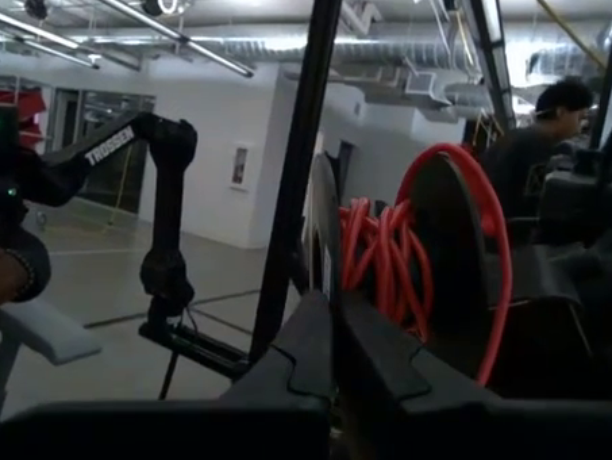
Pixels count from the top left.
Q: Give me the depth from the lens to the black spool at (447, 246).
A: 0.127 meters
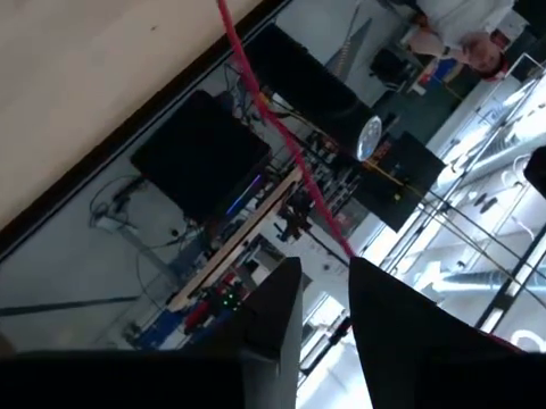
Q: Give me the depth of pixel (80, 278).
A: 2.790 meters
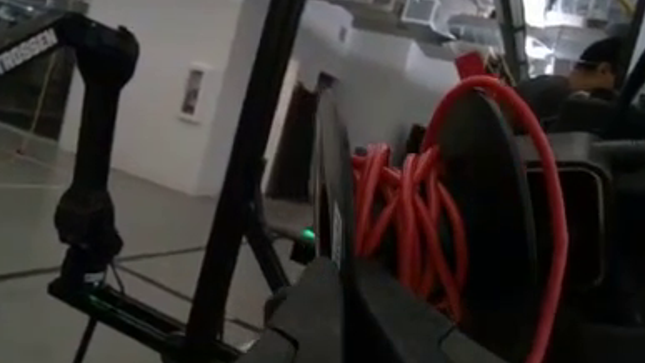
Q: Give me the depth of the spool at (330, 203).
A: 0.117 meters
